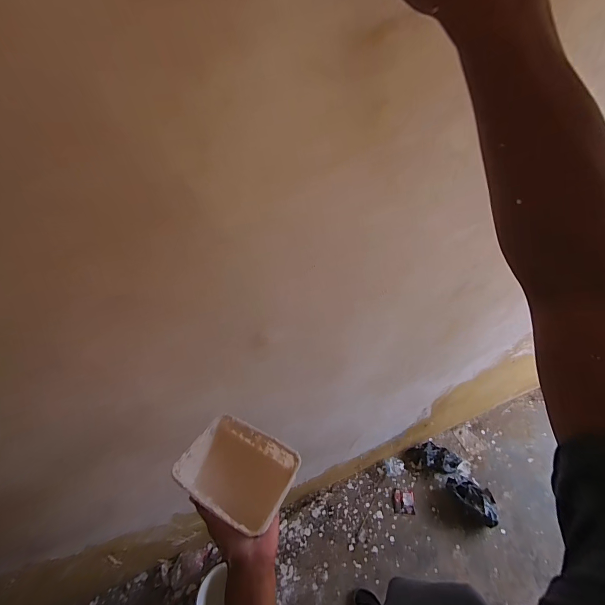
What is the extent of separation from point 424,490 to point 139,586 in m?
1.206

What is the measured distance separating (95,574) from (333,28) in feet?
5.522

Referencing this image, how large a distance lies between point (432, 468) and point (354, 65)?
5.006ft

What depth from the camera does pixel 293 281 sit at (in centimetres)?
54.8

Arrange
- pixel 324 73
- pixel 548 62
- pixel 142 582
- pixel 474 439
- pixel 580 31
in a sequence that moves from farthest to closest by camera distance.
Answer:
1. pixel 474 439
2. pixel 142 582
3. pixel 580 31
4. pixel 324 73
5. pixel 548 62

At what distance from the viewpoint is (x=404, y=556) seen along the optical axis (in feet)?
3.744

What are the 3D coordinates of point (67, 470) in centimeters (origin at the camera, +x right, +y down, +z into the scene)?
(-47.3, 33.7, 58.4)

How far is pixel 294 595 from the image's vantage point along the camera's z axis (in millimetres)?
1087

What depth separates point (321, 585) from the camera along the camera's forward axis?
110.4 cm

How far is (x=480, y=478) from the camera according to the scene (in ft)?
4.369

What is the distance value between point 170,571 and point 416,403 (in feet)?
3.784

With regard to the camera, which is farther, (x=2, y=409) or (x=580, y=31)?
(x=2, y=409)

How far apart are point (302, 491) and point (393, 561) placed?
1.384 ft

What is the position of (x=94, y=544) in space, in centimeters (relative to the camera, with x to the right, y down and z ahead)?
(-56.8, 65.8, 79.0)

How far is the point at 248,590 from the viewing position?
364 mm

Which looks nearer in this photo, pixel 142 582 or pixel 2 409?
pixel 2 409

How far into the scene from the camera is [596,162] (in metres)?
0.201

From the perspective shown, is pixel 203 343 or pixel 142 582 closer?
pixel 203 343

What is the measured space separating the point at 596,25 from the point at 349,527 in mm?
1561

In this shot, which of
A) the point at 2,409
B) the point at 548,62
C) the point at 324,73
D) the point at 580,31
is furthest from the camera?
the point at 2,409

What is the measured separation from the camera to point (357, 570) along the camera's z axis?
112.2 cm

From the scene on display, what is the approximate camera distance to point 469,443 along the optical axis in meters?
1.418

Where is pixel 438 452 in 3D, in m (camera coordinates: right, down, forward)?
(0.628, 0.690, 1.336)
